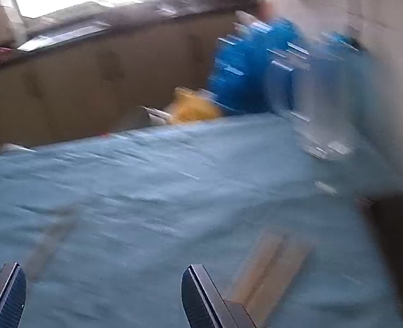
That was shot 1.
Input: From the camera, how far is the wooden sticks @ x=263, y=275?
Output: ~308 millimeters
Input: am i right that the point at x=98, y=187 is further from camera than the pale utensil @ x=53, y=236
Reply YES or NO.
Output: YES
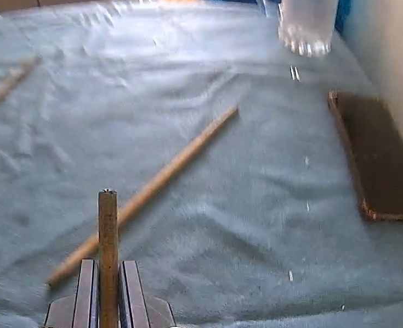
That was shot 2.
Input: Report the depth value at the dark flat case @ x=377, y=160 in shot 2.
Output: ~294 millimeters
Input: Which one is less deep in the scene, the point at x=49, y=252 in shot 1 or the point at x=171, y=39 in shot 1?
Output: The point at x=49, y=252 in shot 1
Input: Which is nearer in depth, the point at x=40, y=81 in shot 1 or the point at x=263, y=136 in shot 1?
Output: The point at x=263, y=136 in shot 1
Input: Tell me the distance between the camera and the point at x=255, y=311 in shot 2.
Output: ~203 millimeters
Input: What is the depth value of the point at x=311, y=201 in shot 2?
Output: ~267 millimeters
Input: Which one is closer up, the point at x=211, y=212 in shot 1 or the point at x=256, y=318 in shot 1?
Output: The point at x=256, y=318 in shot 1
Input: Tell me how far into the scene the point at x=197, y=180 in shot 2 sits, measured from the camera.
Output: ~273 millimeters
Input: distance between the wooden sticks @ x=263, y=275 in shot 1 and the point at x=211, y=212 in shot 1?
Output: ~107 millimeters
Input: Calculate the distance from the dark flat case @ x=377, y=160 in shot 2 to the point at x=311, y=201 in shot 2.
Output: ~92 millimeters
